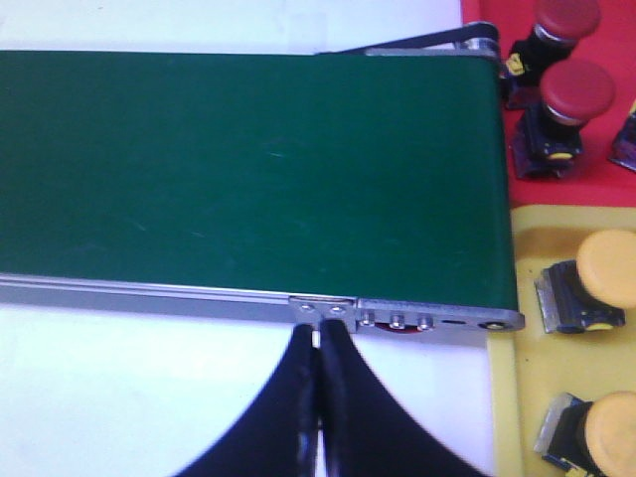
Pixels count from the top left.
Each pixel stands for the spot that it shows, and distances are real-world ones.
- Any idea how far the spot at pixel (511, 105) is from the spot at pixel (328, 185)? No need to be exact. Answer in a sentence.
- That's roughly 7 inches.
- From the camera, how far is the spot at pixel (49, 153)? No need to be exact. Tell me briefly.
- Maybe 11 inches.
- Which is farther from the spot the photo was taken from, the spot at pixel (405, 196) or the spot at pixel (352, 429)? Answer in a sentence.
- The spot at pixel (405, 196) is the farther one.
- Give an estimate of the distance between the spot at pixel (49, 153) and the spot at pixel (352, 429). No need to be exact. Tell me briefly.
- Straight line: 11 inches.
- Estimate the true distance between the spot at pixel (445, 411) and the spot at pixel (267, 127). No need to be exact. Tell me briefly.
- ~8 inches
